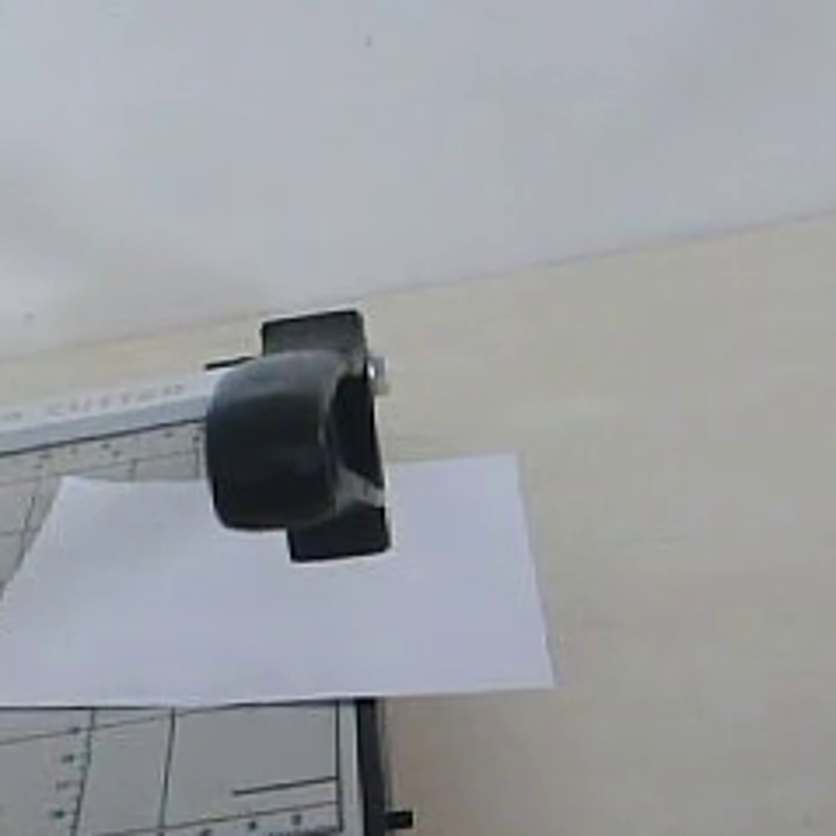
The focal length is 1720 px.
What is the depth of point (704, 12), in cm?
62.2
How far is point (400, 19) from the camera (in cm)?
62.7
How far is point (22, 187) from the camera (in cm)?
67.1
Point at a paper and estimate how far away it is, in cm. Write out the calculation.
Position in the image: (141, 606)
Edges: (2, 601), (533, 571)
Size in the image = √((533 − 2)² + (601 − 571)²) = 532 px
Physical size ≈ 14.5 cm
Depth = focal length × physical size ÷ size in the image = 1720 × 14.5 ÷ 532 = 46.9 cm
